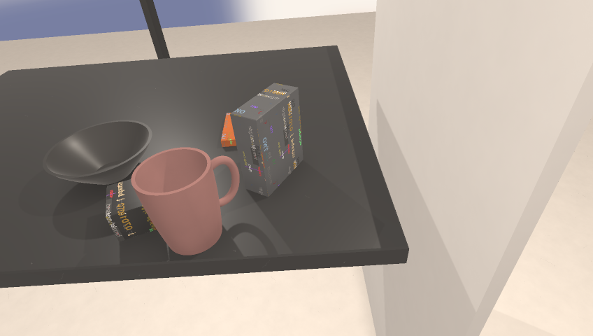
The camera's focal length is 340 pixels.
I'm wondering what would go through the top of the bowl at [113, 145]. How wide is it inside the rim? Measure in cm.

Approximately 14.0 cm

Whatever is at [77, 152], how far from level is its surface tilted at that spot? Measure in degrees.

Approximately 48°

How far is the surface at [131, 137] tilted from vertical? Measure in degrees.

Approximately 42°

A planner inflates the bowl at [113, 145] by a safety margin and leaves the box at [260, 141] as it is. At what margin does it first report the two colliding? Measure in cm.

Approximately 14.7 cm

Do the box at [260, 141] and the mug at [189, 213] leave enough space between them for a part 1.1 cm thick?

Yes

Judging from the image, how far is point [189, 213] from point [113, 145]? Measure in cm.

Approximately 29.0 cm

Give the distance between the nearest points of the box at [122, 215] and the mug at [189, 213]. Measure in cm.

Approximately 0.9 cm

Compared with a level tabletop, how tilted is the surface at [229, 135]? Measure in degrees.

Approximately 0°

